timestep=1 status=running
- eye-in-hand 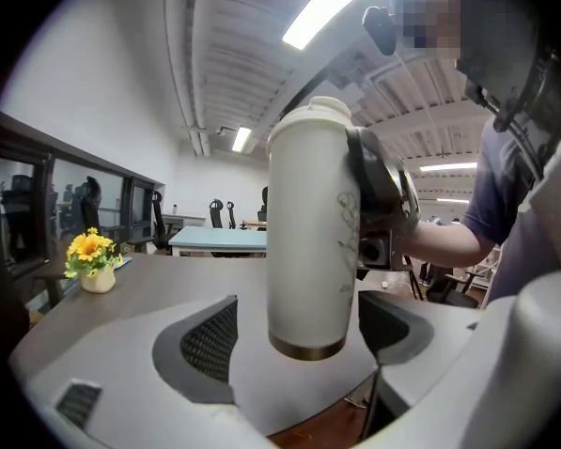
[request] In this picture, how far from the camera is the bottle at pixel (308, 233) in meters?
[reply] 0.10 meters.
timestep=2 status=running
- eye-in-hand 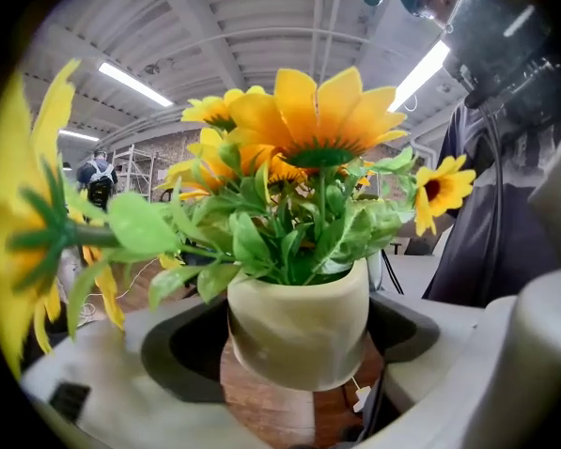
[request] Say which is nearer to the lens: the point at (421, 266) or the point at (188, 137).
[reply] It's the point at (421, 266).
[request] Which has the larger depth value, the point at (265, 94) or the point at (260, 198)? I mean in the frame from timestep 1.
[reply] The farther one is the point at (260, 198).
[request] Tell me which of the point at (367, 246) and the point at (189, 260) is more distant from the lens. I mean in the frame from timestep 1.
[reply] The point at (189, 260) is further away.
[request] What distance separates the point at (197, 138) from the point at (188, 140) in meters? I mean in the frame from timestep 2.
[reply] Roughly 0.23 meters in a straight line.
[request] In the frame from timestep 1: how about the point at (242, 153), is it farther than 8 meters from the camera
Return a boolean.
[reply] False
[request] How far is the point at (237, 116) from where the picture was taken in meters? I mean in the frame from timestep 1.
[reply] Looks like 2.45 meters.
